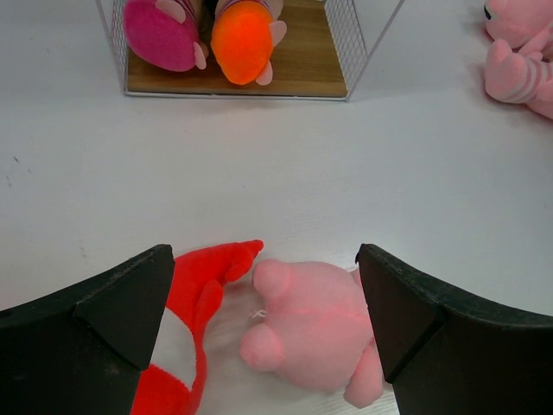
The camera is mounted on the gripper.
**Would someone who claims the pink animal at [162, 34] lies left of the image centre be mistaken?
A: yes
B: no**
B

**If you were moving the pink animal instead, would you move it right or left, as the camera sees it, to put it dead centre?
A: right
B: left**
A

